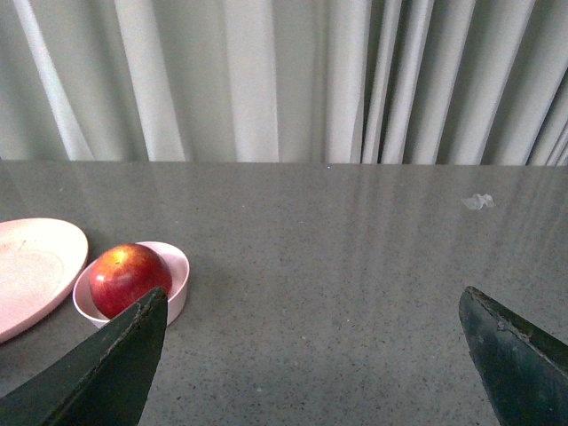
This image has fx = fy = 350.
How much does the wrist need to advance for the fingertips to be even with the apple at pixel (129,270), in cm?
Around 19 centimetres to go.
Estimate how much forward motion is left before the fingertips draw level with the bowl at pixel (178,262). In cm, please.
25 centimetres in the pointing direction.
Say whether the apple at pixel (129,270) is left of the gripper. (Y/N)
Y
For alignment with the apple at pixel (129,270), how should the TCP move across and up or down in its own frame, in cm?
Go 16 centimetres to the left and 15 centimetres down.
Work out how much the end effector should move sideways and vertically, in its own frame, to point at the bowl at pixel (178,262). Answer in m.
The alignment correction needed for the bowl at pixel (178,262) in the end effector's frame is 0.13 metres to the left and 0.18 metres down.
